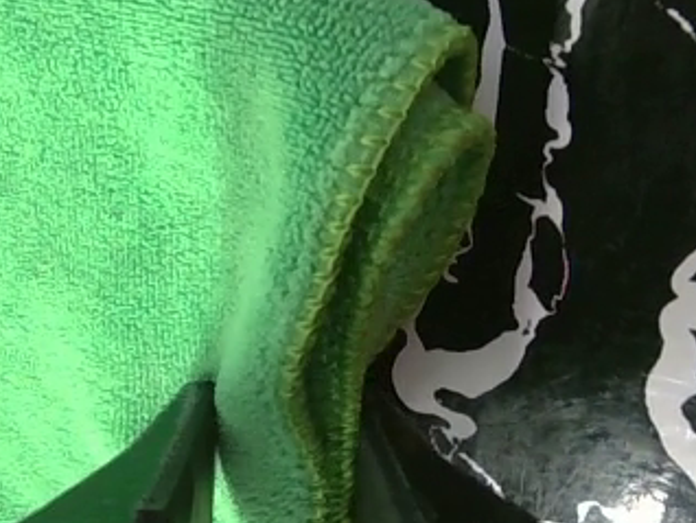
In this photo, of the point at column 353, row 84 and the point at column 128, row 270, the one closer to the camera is the point at column 353, row 84.
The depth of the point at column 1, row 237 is 5.7 in.
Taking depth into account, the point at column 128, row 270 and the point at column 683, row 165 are 3.3 in apart.
